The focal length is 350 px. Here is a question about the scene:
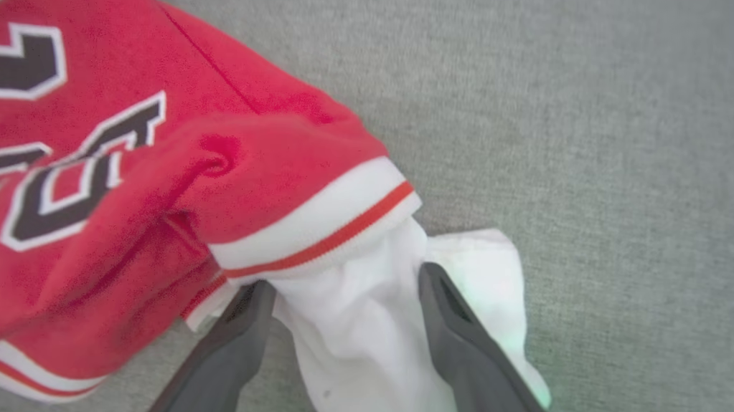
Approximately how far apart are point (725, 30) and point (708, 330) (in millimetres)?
133

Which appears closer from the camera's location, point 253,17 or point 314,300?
point 314,300

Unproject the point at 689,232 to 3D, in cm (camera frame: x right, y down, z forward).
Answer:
(11.7, 1.0, 13.7)

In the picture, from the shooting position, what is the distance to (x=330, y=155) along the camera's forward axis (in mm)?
86

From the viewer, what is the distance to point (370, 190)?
88 millimetres

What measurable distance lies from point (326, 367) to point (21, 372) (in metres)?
0.086

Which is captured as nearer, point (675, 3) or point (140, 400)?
point (140, 400)

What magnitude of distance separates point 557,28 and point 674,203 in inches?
3.29

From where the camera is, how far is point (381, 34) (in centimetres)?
15.2

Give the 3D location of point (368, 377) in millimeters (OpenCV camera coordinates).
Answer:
(0, 48, 100)

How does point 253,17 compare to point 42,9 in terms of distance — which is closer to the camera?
point 42,9

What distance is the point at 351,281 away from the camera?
0.304ft

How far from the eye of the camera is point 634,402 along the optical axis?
122mm

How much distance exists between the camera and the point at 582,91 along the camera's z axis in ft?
0.492

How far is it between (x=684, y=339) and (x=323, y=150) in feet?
0.457

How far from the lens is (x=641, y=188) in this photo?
0.460 ft

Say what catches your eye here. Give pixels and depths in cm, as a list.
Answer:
- garment [94, 135]: 11.4 cm

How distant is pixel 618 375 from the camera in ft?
0.407
